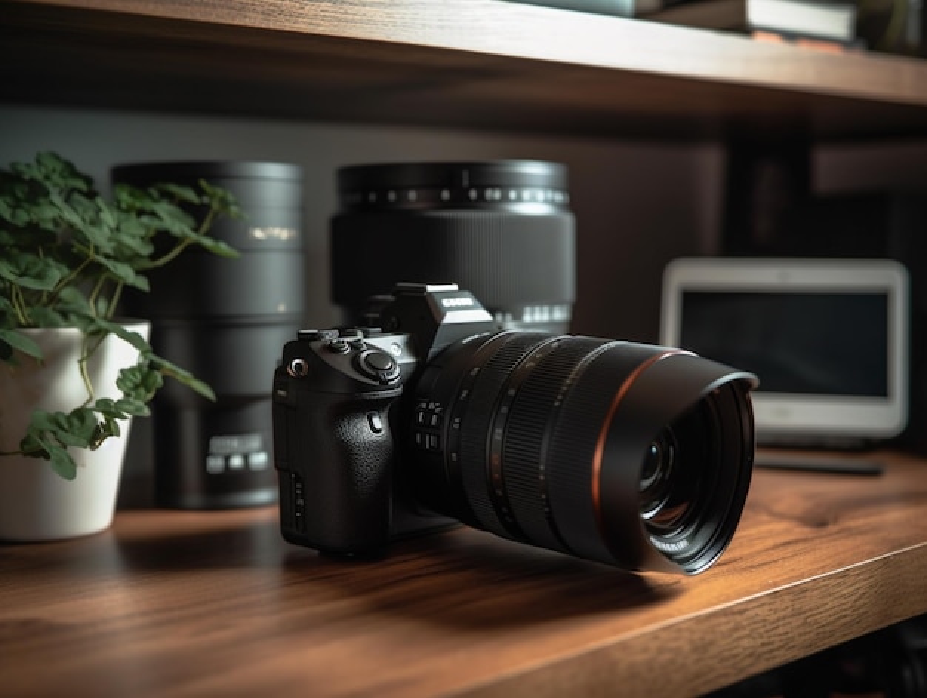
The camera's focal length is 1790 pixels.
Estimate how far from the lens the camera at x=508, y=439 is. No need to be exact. Approximately 685 millimeters
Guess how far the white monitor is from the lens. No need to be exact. Approximately 951 millimeters
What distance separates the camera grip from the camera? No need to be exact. Approximately 709 millimeters
